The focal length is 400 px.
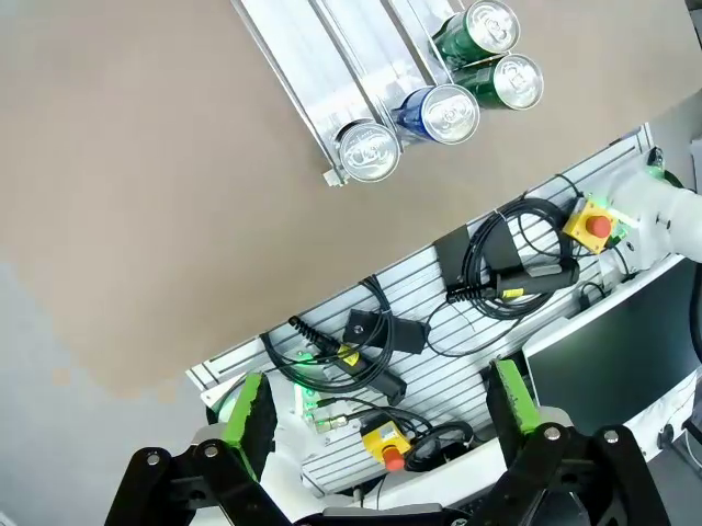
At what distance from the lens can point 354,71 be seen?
41.1cm

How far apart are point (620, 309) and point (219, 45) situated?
32.68 inches

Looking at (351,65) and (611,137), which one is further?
(611,137)

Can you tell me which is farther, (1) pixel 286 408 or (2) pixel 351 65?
(1) pixel 286 408

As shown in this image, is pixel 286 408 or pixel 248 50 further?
pixel 286 408

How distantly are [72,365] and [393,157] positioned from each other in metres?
1.797

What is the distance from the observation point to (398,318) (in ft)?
2.294

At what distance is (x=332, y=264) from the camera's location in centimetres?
50.1

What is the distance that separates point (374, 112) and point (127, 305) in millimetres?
413

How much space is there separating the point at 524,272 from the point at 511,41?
1.507 feet

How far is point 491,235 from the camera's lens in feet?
2.126

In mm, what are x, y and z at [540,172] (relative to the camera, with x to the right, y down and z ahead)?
(254, -128, 481)

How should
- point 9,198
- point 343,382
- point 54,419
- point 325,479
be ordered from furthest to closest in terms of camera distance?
point 54,419, point 325,479, point 343,382, point 9,198

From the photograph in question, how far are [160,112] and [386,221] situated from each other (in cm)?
30.7

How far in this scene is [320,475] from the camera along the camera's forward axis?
0.827m

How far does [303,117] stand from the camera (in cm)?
42.6

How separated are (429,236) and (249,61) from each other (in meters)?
0.306

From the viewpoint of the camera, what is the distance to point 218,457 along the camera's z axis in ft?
0.308

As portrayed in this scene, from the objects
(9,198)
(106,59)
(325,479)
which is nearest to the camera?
(106,59)

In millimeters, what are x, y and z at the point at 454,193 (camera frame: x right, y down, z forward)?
(131, -93, 482)

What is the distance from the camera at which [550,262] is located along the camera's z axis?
0.689m

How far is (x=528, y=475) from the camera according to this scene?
77 mm

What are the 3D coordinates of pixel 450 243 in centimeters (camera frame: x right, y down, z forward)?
(16.8, -4.1, 65.6)
